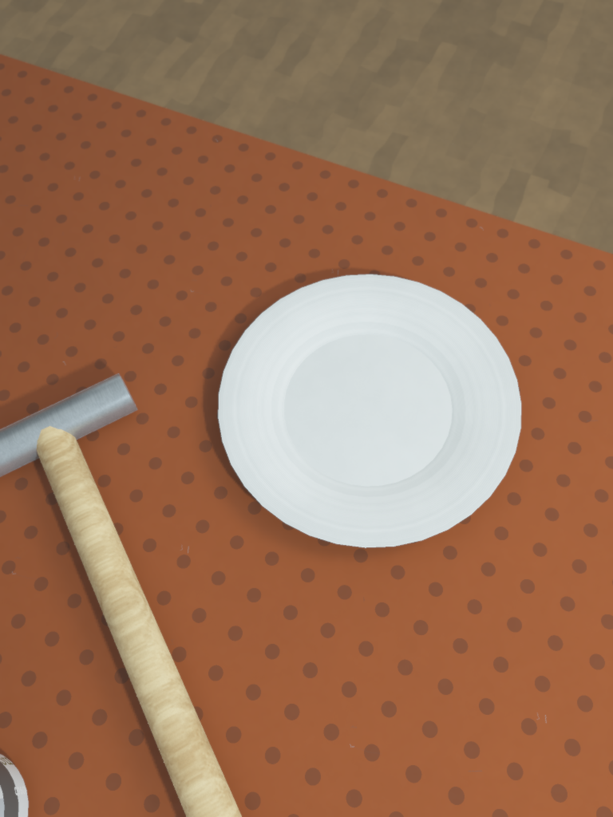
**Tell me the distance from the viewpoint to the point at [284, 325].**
About 49.2 centimeters.

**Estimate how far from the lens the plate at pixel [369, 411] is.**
About 47.1 centimeters.

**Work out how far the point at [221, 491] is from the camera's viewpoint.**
About 45.6 centimeters.

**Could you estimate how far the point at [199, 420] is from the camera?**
About 47.7 centimeters.

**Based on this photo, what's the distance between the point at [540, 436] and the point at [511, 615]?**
About 11.6 centimeters.

